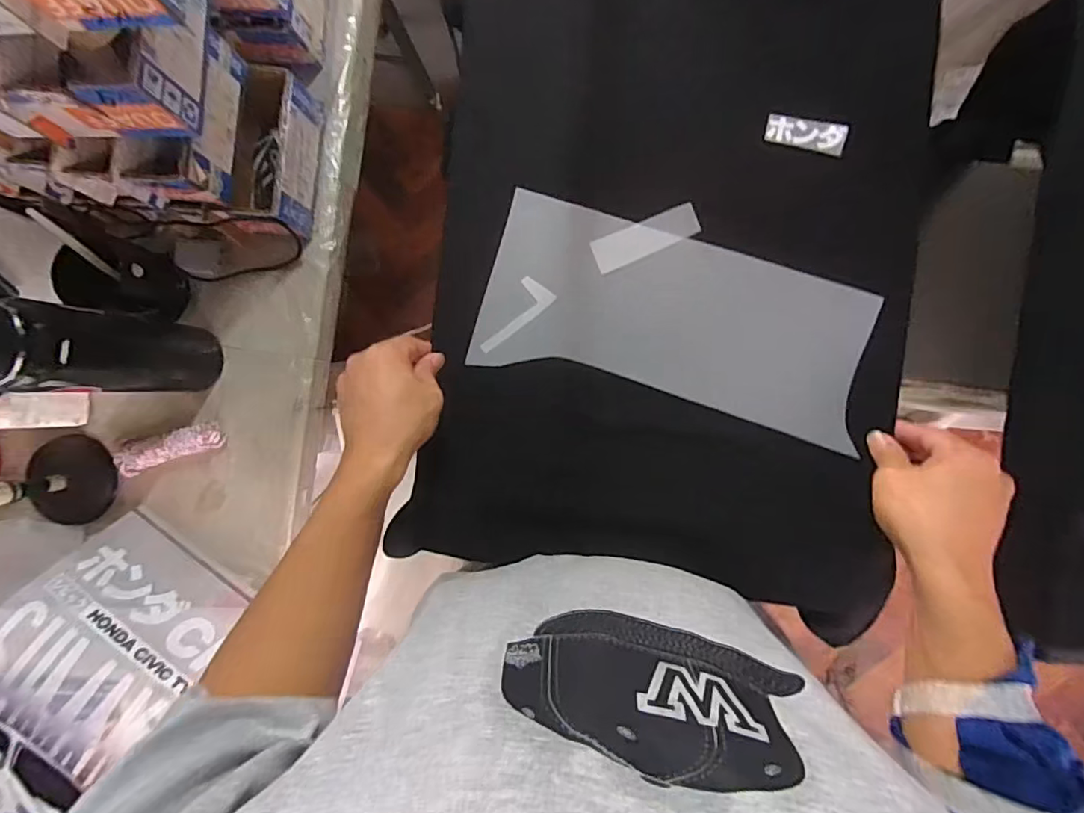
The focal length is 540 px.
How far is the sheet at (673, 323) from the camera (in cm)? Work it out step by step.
Opposite edges: (491, 267), (863, 357)
Actual size ≈ 33.3 cm
Size in the image = √((863 − 491)² + (357 − 267)²) = 383 px
Depth = focal length × actual size / size in the image = 540 × 33.3 / 383 = 47.0 cm
